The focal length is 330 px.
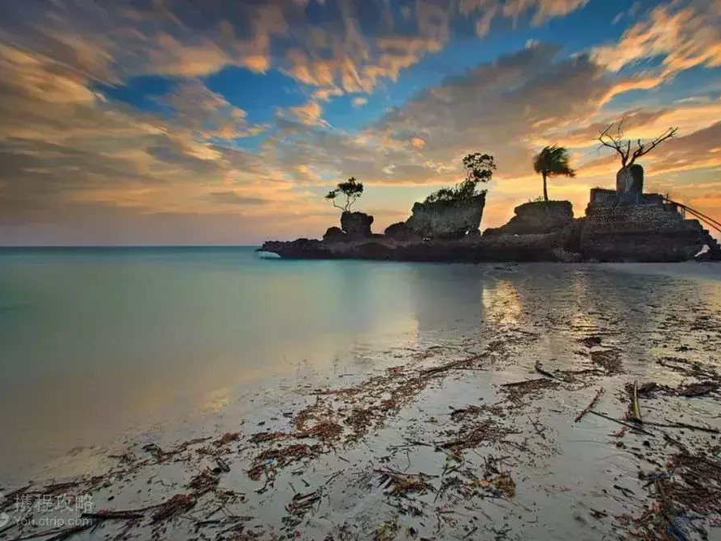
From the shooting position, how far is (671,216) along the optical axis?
2581 centimetres

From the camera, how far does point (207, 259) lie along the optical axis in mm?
65262

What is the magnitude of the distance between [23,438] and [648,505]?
5.77m

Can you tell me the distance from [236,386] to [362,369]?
1848 mm

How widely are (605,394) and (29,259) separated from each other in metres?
81.2

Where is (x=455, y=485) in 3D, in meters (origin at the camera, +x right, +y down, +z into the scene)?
(0.72, 1.61, 2.49)

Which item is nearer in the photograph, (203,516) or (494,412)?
(203,516)

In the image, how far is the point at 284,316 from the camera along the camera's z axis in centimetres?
1050

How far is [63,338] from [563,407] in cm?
1040

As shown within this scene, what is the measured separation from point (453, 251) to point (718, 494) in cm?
3724

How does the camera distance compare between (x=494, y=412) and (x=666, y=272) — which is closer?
(x=494, y=412)

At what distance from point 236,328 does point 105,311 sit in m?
6.45

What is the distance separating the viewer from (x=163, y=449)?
3311 millimetres

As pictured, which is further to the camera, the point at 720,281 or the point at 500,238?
the point at 500,238

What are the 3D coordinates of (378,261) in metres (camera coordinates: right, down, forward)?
(2.46, -1.17, 44.19)

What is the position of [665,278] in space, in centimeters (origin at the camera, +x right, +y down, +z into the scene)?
(1491, 40, 1578)

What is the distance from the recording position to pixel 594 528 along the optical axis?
201 centimetres

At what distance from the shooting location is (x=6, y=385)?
18.0 ft

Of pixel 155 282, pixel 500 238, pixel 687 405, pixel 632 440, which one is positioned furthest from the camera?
pixel 500 238

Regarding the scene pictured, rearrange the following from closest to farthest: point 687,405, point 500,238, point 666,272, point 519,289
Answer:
point 687,405, point 519,289, point 666,272, point 500,238

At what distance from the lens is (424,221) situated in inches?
1709

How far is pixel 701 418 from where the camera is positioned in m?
3.17

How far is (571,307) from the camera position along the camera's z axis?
949 centimetres
